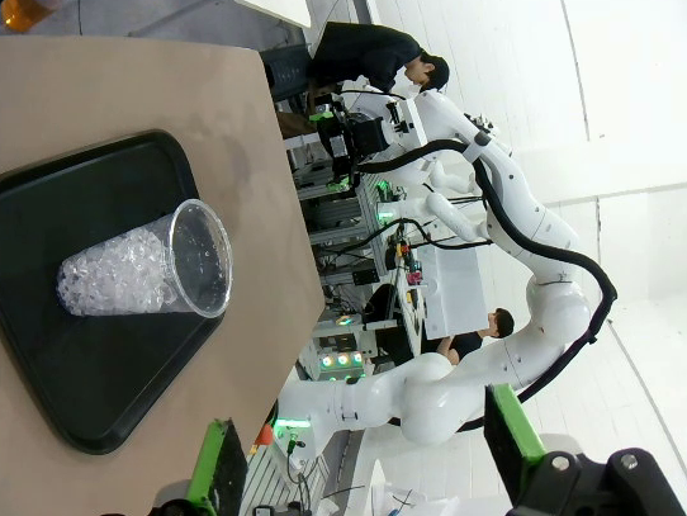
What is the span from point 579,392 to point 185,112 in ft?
11.118

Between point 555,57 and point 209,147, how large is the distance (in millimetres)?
3570

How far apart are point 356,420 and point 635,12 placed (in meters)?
3.892

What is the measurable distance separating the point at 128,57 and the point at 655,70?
401.1 centimetres

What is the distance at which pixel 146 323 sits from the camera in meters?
0.474

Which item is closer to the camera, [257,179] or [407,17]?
[257,179]

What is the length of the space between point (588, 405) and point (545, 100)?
244.3cm

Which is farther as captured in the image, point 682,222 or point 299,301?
point 682,222

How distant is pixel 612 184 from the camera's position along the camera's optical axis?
3.459 metres

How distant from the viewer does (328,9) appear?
3.408 m

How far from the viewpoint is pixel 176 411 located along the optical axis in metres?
0.500

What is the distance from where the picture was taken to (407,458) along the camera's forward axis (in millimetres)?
3495

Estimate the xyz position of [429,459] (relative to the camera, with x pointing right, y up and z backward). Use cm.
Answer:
(68.3, -160.8, -336.8)

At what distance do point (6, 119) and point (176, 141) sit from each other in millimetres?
248

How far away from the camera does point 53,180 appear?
1.195ft

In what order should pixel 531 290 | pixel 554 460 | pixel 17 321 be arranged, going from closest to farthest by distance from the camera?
pixel 554 460 → pixel 17 321 → pixel 531 290

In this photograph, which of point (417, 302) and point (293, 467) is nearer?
point (293, 467)

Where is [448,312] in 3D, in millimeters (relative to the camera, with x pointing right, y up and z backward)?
(618, -318, -2634)

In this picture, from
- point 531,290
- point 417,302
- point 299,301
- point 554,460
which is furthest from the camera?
point 417,302

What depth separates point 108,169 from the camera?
44.1 cm

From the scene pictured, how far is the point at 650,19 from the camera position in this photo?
2.819 m

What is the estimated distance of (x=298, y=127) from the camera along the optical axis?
91.95 inches

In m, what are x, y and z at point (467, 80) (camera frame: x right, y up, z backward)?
(1.021, 1.500, -3.550)
